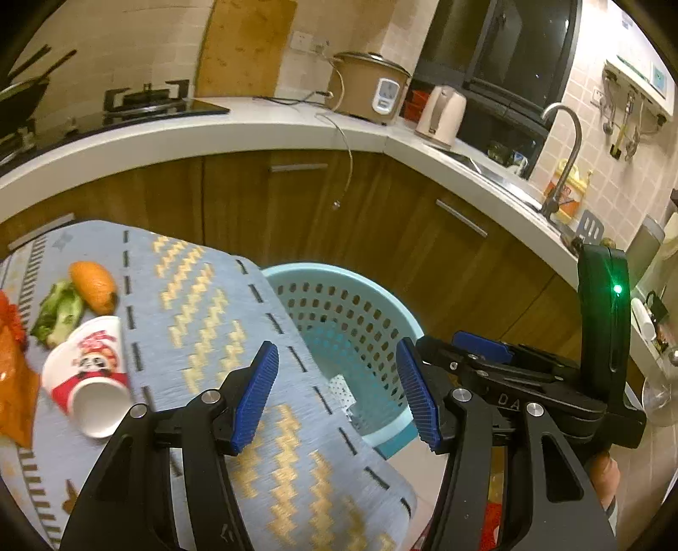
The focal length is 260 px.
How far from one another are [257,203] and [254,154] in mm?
108

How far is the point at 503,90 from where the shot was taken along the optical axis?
721mm

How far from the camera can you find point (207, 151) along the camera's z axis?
0.33 metres

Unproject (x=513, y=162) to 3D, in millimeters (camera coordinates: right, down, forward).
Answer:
(714, -484, 813)

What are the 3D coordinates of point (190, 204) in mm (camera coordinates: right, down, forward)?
(-253, -128, 377)

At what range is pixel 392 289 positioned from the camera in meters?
0.75

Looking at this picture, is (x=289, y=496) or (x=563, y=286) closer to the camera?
(x=289, y=496)

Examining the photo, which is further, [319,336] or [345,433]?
[319,336]

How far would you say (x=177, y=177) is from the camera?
12.94 inches

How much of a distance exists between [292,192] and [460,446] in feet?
1.78

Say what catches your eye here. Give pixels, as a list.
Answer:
- white printed paper cup (91, 373)

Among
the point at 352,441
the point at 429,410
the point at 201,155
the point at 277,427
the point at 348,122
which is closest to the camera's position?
the point at 429,410

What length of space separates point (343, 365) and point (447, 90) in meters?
0.94

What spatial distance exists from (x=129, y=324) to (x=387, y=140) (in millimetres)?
640

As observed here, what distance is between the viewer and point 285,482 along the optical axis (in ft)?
0.41

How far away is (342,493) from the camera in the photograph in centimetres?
13.2

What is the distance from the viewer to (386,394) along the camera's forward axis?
36.2 centimetres

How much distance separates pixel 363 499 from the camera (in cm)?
13.4
